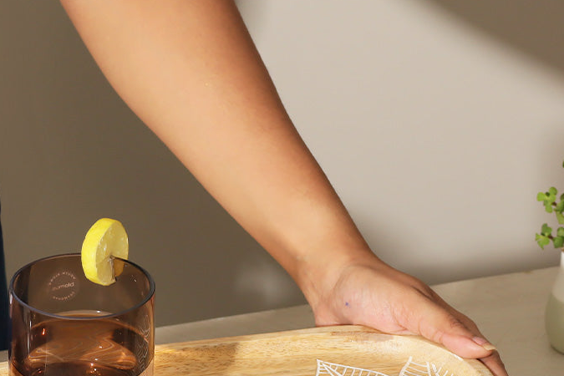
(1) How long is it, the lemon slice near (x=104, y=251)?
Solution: 0.040 meters
